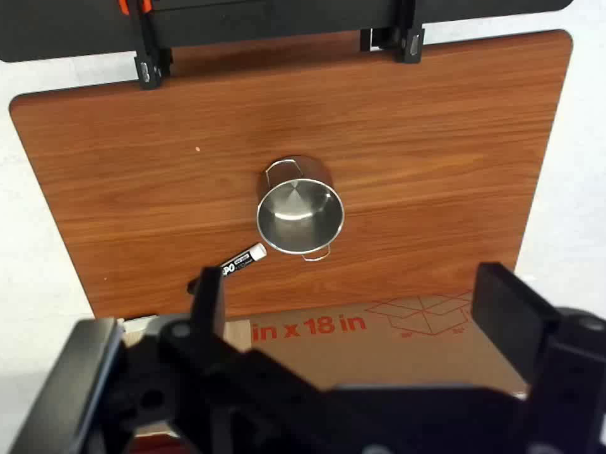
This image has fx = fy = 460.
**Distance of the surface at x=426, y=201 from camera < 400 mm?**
No.

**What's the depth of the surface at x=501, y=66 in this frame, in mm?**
From the viewpoint of this photo, the surface at x=501, y=66 is 499 mm away.

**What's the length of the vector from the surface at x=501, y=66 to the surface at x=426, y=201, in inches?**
The straight-line distance between the surface at x=501, y=66 and the surface at x=426, y=201 is 6.7 in.

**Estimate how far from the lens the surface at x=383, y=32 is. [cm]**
The camera is separated from the surface at x=383, y=32 by 48.9 cm.

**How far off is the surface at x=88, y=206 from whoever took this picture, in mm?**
In camera coordinates, the surface at x=88, y=206 has a depth of 536 mm.

